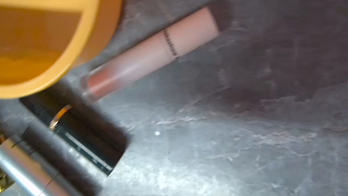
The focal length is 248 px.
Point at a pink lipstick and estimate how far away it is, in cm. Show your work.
Location: (153, 50)
Edges: (141, 42), (156, 69)
Size in the image = sqrt((156 - 141)**2 + (69 - 42)**2) = 31 px
Actual size ~ 1.8 cm
Depth = focal length * actual size / size in the image = 248 * 1.8 / 31 = 14.4 cm
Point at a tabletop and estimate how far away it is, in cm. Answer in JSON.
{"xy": [340, 135], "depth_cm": 15.1}
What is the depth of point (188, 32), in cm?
14.3
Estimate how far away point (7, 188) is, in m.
0.20
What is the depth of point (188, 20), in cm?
14.4
